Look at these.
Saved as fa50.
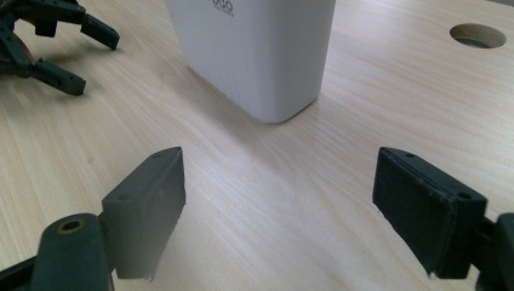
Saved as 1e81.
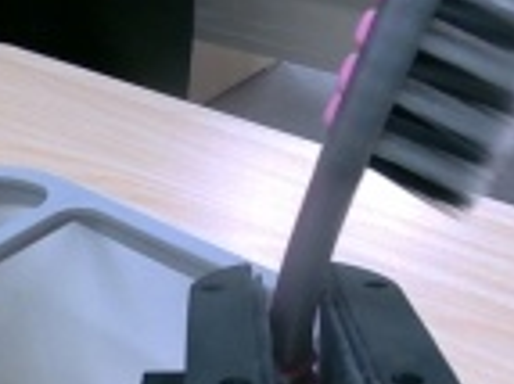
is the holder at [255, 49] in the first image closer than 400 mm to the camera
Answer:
Yes.
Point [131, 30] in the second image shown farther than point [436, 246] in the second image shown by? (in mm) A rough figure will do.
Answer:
Around 1110 mm.
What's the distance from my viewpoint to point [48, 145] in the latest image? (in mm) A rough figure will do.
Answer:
Around 476 mm.
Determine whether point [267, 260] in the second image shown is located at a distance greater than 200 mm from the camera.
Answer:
Yes.
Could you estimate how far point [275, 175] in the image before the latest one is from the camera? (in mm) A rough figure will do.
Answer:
Around 190 mm.
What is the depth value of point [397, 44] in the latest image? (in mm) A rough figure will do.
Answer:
Around 83 mm.
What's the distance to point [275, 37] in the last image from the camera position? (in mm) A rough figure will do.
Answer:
Around 1786 mm.
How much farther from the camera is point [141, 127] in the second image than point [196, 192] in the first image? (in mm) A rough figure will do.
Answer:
310 mm.
